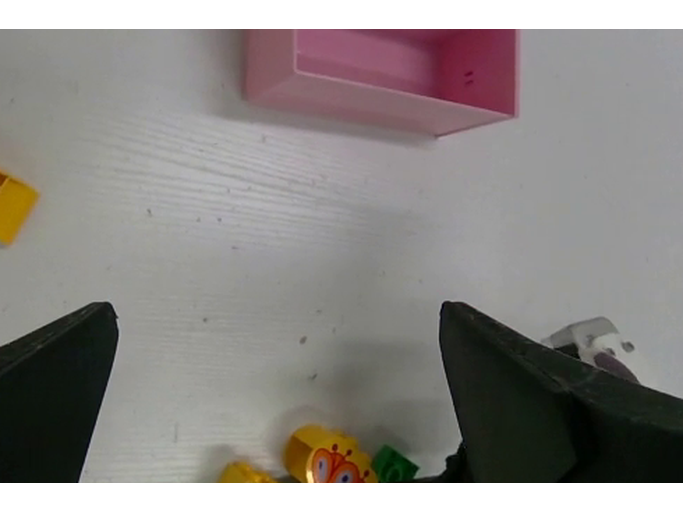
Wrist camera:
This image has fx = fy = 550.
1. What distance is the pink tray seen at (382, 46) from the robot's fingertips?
0.306m
